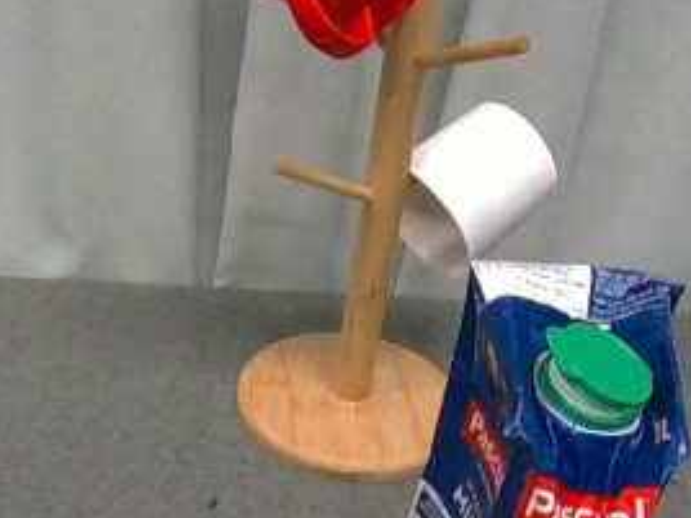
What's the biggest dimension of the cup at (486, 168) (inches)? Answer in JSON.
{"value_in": 3.6}
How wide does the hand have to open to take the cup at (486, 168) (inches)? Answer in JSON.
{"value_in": 2.4}
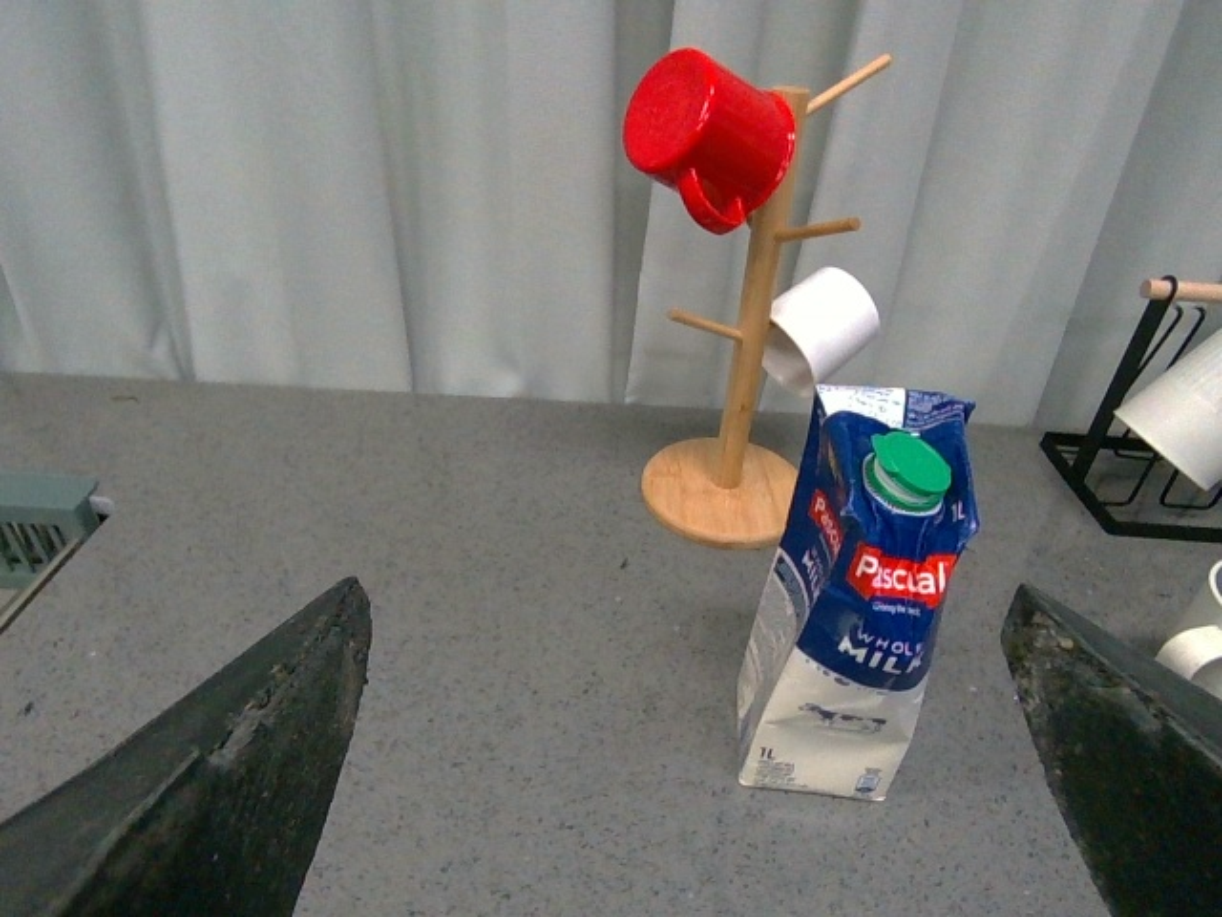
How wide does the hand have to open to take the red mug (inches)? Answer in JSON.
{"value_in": 3.6}
